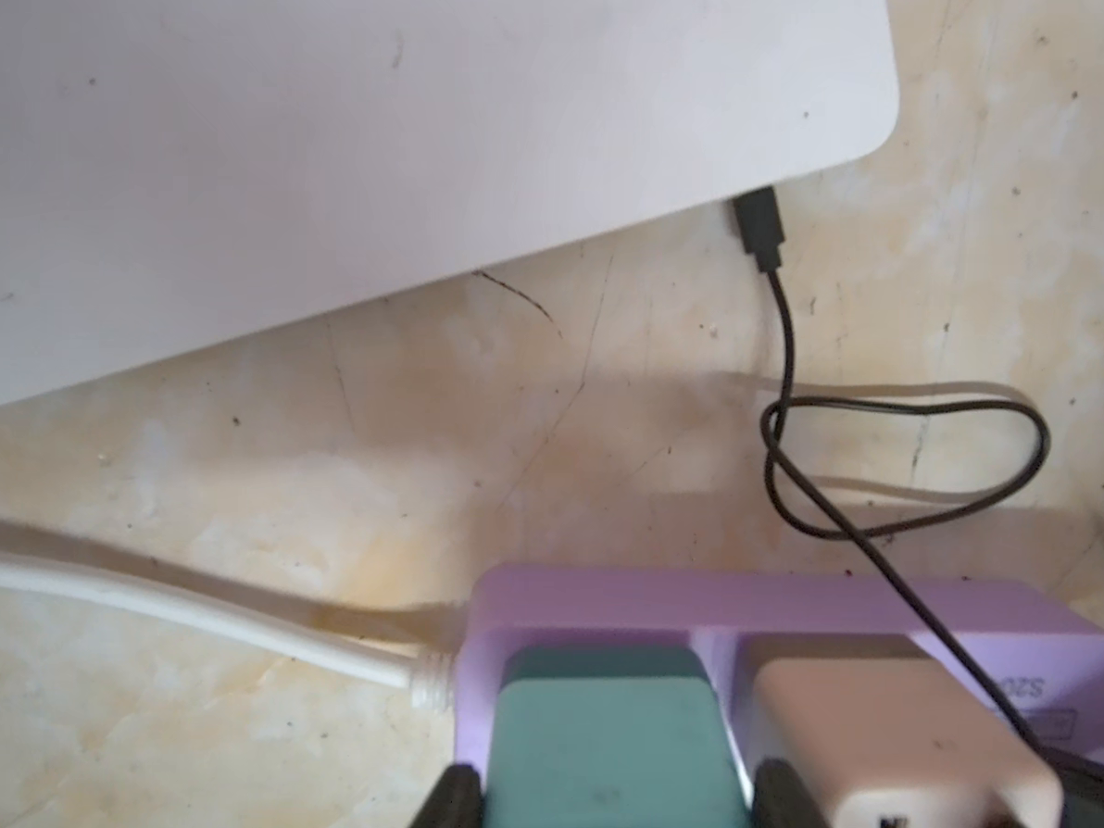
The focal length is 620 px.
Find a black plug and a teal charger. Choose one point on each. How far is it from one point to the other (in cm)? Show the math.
Black plug: at (754, 208), depth ≈ 14.0 cm
Teal charger: at (612, 776), depth ≈ 9.2 cm
Gap across the image ≈ 10.1 cm
Depth gap = 14.0 - 9.2 = 4.8 cm
Distance = √(gap across the image² + depth gap²) = √(10.1² + 4.8²) = 11.2 cm
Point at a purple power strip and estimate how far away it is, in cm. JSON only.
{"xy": [1062, 668], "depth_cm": 14.3}
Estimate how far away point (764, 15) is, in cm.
12.8
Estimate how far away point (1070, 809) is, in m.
0.135
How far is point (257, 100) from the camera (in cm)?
12.2
